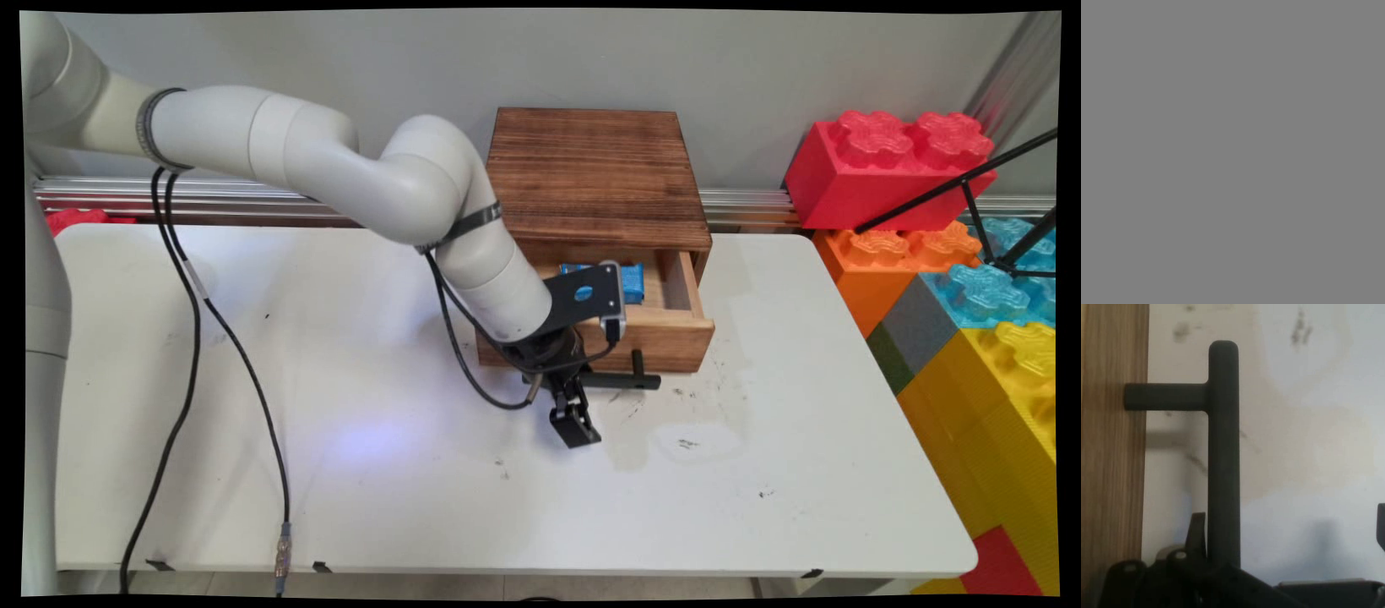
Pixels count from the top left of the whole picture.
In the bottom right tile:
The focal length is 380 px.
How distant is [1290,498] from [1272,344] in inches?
4.16

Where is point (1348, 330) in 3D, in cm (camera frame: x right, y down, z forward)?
(7.9, -8.6, 26.7)

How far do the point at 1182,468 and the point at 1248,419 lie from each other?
5.4cm

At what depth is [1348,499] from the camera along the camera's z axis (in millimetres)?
247

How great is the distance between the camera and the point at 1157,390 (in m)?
0.159

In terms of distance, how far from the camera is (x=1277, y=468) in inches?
9.83

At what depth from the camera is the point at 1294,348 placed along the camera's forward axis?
0.264m

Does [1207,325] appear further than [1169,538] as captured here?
Yes

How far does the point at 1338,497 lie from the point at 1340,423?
0.159 feet

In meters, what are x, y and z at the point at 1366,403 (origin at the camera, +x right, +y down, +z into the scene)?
(0.088, -0.035, 0.258)

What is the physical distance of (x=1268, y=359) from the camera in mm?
262

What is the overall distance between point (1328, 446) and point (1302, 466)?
0.073 feet

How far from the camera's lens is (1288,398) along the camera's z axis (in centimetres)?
25.8

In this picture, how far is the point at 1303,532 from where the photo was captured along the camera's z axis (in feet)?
0.797

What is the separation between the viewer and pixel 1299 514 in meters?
0.245

